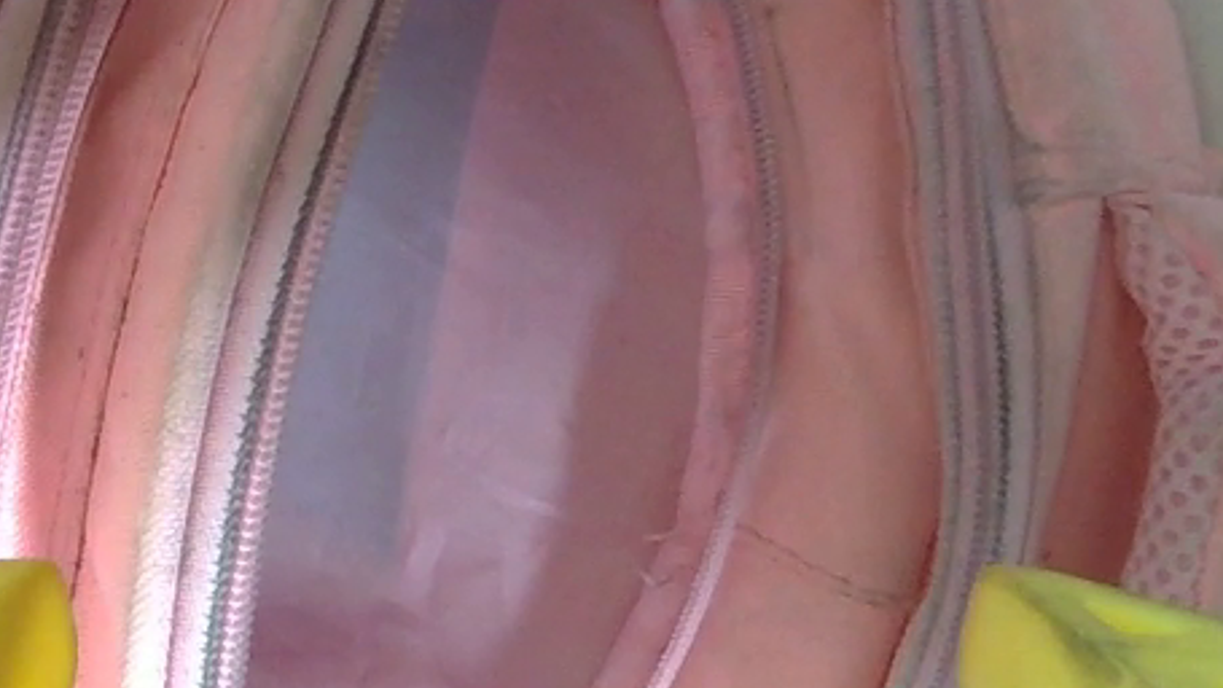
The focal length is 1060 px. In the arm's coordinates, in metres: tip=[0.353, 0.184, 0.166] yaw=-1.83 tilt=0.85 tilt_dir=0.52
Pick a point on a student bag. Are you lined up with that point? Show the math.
Student bag: pixel (538, 270)
Spot straight below the gripper: (863, 505)
Error right in the image ≈ -0.054 m
Error up in the image ≈ 0.037 m
Image right, in the arm's axes = (cos(yaw), sin(yaw)) = (cos(-1.83), sin(-1.83)) = (-0.256, -0.967)
Image up, in the arm's axes = (-sin(yaw), cos(yaw)) = (0.967, -0.256)
Move = error right × image right + error up × image up = -0.054 × (-0.256, -0.967) + 0.037 × (0.967, -0.256) = (0.050, 0.043) m
Target = tip + move = (0.353, 0.184) + (0.050, 0.043) = (0.403, 0.227) m
Distance to move = √(0.050² + 0.043²) = 0.066 m
Lined up (within 0.02 m)? 0.066 ≥ 0.02, so no
